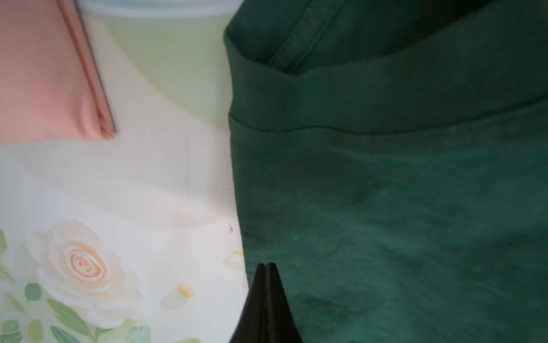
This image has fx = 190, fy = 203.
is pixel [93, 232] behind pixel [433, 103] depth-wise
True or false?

True

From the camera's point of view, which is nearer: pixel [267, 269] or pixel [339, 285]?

pixel [267, 269]

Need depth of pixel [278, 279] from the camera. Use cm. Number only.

8.2

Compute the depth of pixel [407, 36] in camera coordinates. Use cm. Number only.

7.4

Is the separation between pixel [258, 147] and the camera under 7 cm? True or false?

False

